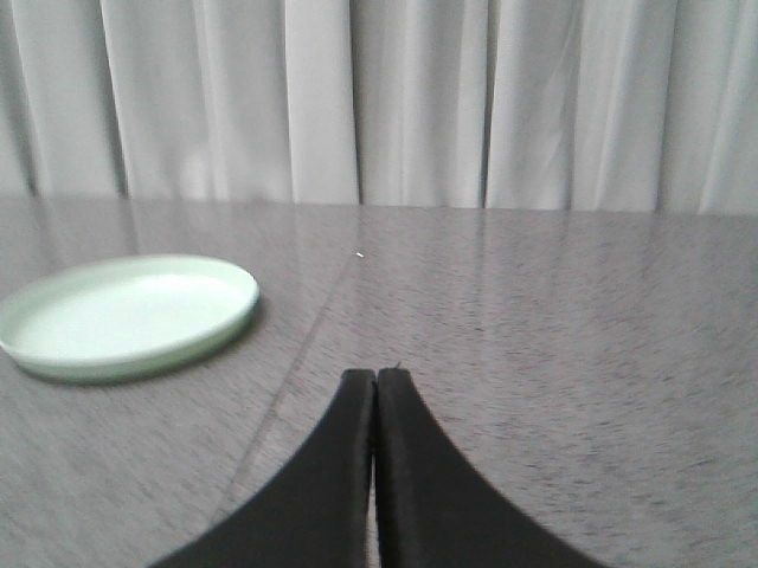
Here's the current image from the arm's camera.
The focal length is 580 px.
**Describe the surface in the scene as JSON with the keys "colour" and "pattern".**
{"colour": "grey", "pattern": "speckled"}

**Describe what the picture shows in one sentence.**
A pale green, round plate or shallow dish sits at the left of a grey speckled surface, with pale curtains behind it and a dark pointed gripper at the bottom.

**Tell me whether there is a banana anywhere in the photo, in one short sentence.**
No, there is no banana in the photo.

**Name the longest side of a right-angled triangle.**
The hypotenuse

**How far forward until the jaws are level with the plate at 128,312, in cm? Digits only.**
28.8

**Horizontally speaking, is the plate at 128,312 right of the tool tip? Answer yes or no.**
No

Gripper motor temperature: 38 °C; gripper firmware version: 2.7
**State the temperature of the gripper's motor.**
38 °C

